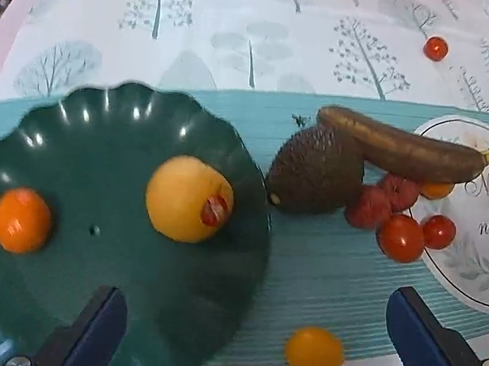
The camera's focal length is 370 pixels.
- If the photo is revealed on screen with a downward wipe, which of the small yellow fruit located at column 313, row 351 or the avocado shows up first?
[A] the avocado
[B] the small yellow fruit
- A
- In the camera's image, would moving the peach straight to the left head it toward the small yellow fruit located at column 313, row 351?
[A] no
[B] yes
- A
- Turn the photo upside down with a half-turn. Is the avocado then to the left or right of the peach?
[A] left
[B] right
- A
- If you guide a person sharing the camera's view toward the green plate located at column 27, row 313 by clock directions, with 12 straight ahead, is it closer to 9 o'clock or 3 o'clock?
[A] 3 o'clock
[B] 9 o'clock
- B
